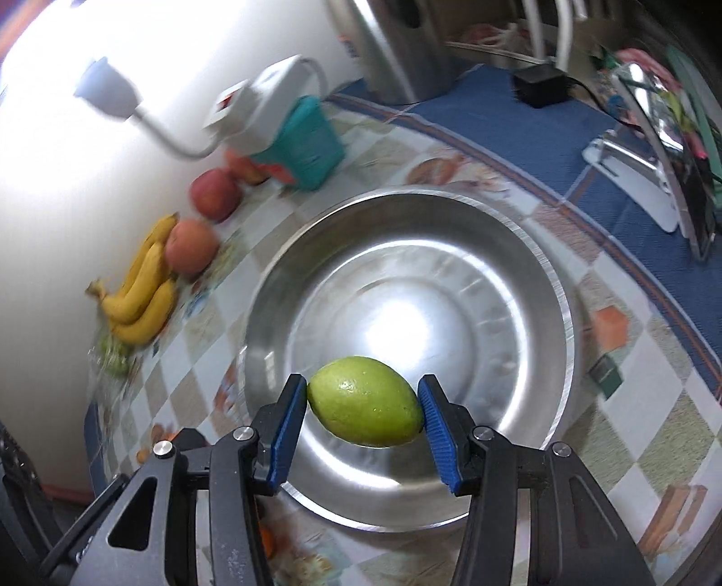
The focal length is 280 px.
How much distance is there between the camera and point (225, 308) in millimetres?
272

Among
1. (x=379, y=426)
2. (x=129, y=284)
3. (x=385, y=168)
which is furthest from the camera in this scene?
(x=129, y=284)

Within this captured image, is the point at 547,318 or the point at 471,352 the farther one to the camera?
the point at 471,352

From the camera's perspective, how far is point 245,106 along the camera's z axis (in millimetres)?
177

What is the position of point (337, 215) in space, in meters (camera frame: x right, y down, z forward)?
(-0.018, -0.062, 0.214)

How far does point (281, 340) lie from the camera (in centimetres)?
21.8

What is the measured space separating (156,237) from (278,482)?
1.268 ft

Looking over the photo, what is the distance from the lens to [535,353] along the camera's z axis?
14.1cm

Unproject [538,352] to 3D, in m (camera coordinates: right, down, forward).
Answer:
(0.107, 0.034, 0.139)

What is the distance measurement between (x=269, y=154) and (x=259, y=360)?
0.192 m

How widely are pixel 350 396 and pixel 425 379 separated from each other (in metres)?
0.033

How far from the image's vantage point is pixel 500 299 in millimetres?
168

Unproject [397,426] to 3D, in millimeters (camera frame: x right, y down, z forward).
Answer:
(14, 49, 94)

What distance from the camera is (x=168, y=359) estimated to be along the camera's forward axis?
0.288 m

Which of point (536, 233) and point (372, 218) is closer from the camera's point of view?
point (536, 233)

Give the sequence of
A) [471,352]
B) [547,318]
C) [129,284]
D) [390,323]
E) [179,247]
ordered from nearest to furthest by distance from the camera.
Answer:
[547,318] → [471,352] → [390,323] → [179,247] → [129,284]

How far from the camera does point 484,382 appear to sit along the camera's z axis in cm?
15.4

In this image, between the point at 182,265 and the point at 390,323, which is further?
the point at 182,265

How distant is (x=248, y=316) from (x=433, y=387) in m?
0.161

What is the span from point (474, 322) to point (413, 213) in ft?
0.299

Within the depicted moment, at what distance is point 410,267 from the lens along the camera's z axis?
8.08 inches

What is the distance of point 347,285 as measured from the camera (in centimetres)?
22.1

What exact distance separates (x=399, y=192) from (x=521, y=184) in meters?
0.108
